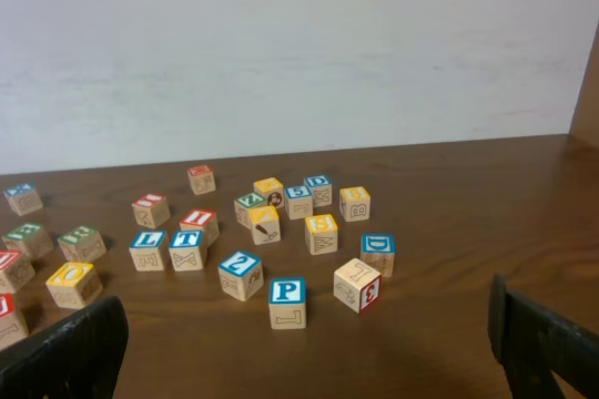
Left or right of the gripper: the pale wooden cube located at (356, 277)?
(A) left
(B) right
B

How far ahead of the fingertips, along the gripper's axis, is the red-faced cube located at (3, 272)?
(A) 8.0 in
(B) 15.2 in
A

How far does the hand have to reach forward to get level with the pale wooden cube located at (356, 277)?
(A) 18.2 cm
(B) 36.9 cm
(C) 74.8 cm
A

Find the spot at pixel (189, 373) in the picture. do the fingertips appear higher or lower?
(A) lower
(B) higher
B

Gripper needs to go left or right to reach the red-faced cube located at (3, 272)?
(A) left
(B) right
A

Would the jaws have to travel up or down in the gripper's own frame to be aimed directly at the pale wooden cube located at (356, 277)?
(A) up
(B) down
B

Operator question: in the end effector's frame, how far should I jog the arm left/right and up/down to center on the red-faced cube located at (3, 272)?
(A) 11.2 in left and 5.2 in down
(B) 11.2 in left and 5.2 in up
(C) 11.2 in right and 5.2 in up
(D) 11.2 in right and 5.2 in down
A

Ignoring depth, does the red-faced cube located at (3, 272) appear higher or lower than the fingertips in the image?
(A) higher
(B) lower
A

